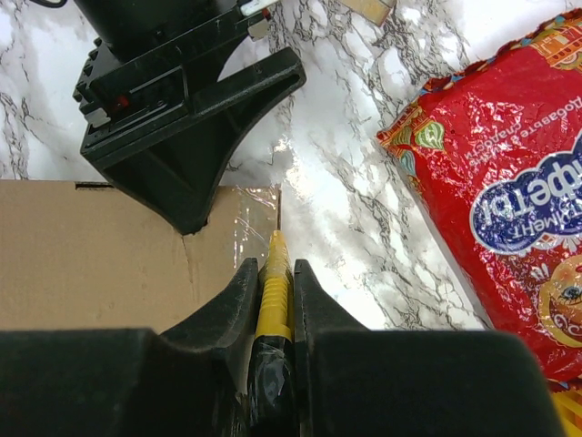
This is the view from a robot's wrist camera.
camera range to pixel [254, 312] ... 0.102 m.
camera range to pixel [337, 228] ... 0.275 m.
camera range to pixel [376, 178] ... 0.276 m.
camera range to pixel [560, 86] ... 0.231 m.
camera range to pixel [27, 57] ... 0.270 m.
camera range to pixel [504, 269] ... 0.242 m.
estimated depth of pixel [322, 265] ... 0.275 m.
